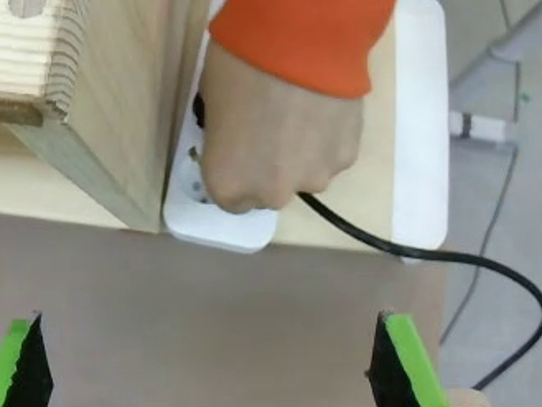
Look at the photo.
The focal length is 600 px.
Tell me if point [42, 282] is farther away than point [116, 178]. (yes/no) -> yes
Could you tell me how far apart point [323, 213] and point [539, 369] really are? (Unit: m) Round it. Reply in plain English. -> The distance from point [323, 213] to point [539, 369] is 1.24 m.
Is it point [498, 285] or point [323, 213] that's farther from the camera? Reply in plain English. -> Comparing point [498, 285] with point [323, 213], the object at greater depth is point [498, 285].
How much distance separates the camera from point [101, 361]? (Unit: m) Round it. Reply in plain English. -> Point [101, 361] appears at a camera distance of 0.42 m.
